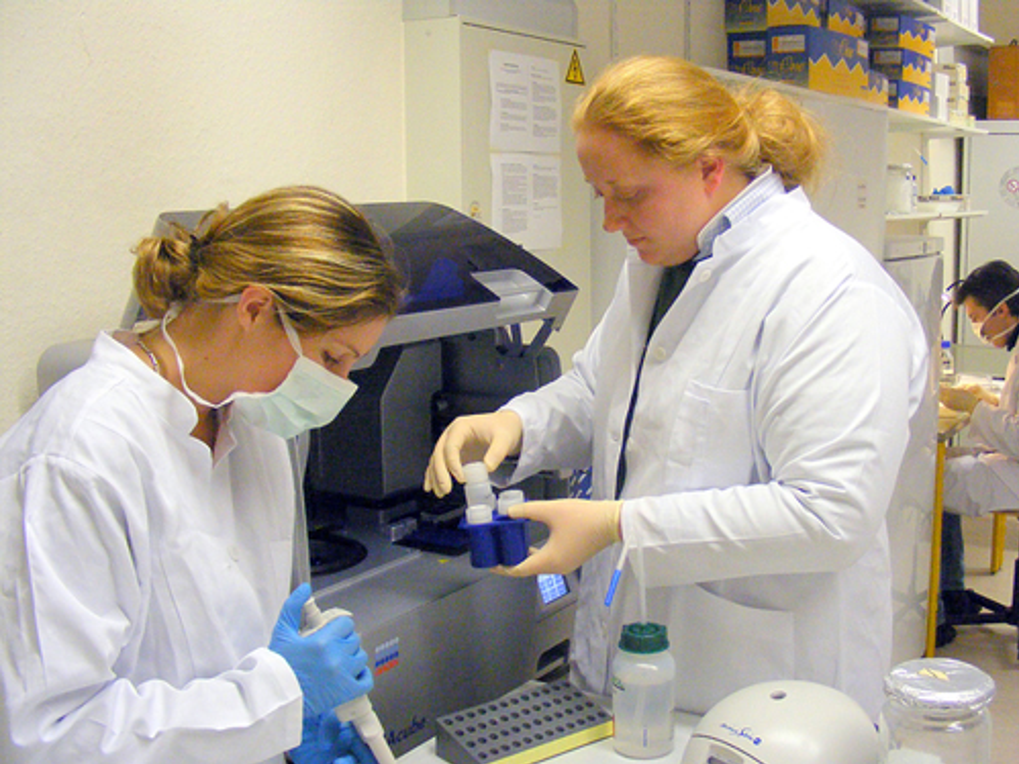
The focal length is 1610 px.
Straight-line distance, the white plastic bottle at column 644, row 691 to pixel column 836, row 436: 1.2 feet.
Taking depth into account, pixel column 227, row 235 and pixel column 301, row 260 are 0.3 feet apart.
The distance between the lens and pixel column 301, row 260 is 5.3 feet.
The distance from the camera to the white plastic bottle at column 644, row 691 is 6.0 feet.
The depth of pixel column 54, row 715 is 4.8 feet.
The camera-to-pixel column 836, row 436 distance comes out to 6.0 feet.
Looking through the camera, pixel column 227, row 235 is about 5.3 feet away.
